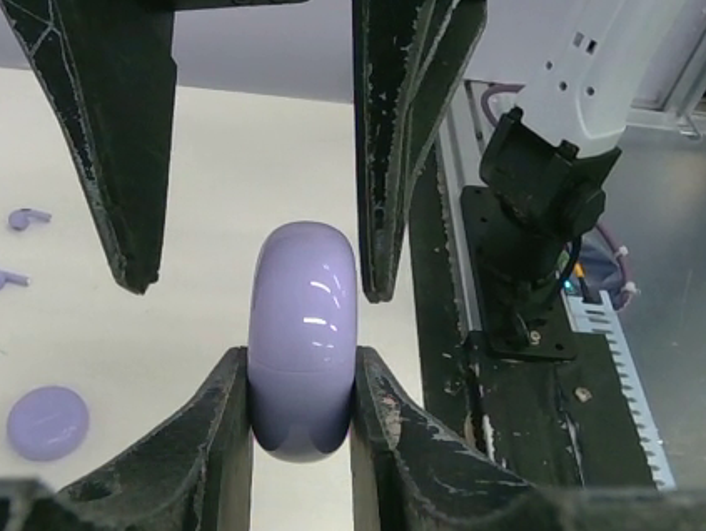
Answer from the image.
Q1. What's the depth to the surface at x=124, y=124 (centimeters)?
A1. 13.9 cm

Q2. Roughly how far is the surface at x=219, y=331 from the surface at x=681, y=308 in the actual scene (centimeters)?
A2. 39.3 cm

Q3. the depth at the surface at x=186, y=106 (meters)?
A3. 0.683 m

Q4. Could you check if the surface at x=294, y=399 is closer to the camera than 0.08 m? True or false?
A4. false

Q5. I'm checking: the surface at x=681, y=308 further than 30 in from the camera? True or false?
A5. false

